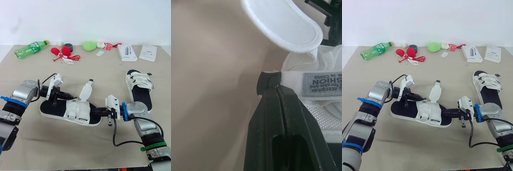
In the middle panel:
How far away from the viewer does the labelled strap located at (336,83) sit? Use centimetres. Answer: 8.3 centimetres
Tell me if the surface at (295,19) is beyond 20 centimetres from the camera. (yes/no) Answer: no
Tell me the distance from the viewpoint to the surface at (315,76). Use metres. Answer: 0.089 metres
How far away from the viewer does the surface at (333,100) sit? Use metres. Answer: 0.085 metres
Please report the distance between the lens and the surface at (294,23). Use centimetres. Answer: 10.7 centimetres
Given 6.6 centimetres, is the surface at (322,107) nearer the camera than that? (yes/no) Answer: no
